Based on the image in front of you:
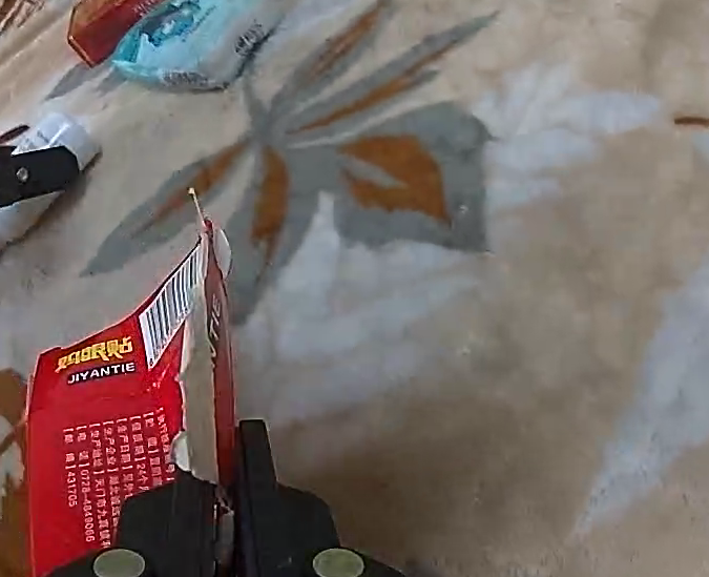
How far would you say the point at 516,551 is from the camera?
0.428 feet

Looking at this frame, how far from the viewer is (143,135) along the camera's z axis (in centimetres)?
27.1

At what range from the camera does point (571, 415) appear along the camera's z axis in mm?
143

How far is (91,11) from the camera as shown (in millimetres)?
325

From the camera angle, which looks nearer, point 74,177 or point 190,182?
point 190,182

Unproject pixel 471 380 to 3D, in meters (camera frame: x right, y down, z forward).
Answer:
(0.029, 0.023, 0.158)

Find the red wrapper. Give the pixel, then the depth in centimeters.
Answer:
(116, 444), 13.0 centimeters

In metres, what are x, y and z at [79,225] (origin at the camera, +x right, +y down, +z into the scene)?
(-0.115, -0.026, 0.252)

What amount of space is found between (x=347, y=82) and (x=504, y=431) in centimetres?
14.9

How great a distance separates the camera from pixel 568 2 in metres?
0.22

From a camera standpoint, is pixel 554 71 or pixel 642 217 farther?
pixel 554 71

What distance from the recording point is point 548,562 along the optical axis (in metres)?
0.13

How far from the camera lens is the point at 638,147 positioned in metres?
0.17

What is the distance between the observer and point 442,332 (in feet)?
0.55

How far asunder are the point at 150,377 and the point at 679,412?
4.74 inches

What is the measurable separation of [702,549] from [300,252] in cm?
14.4

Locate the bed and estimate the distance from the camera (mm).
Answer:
[641,275], 155 mm

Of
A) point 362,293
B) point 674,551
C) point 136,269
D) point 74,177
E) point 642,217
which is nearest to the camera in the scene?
point 674,551

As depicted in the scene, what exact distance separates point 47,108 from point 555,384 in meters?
0.30
